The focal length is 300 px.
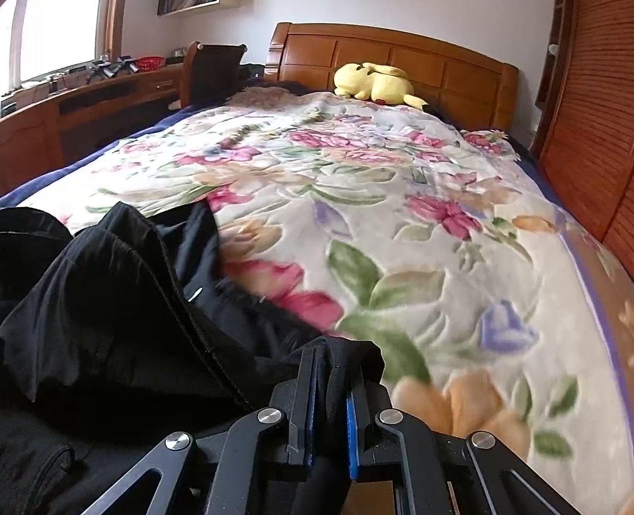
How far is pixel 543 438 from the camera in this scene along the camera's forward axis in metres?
0.170

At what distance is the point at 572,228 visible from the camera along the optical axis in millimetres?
396

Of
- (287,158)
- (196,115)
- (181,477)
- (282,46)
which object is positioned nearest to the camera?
(181,477)

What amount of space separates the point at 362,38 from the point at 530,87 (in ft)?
3.016

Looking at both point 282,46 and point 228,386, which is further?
point 282,46

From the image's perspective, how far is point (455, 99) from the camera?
1.289 metres

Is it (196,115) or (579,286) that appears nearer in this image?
(579,286)

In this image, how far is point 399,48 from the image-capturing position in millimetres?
1286

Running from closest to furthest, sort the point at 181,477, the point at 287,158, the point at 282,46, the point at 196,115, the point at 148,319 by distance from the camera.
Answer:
the point at 181,477
the point at 148,319
the point at 287,158
the point at 196,115
the point at 282,46

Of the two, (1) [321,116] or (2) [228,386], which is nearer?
(2) [228,386]

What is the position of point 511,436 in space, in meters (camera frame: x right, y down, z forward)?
(0.154, 0.137, 0.178)

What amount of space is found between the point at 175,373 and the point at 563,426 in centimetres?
31.2

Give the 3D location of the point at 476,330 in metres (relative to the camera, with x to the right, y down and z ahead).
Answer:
(0.161, 0.072, 0.278)

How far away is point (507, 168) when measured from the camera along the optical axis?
828 millimetres

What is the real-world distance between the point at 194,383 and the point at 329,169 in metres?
0.514

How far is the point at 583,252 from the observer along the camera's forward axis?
34.1 centimetres

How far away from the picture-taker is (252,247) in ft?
1.204

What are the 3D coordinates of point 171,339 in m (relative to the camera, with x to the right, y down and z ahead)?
(-0.089, 0.048, 0.170)

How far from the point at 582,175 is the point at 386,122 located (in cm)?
74.8

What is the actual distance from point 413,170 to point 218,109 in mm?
867

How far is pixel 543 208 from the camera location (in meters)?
0.455

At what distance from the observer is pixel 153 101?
1.376 meters

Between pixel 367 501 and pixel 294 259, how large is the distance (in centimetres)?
26.2
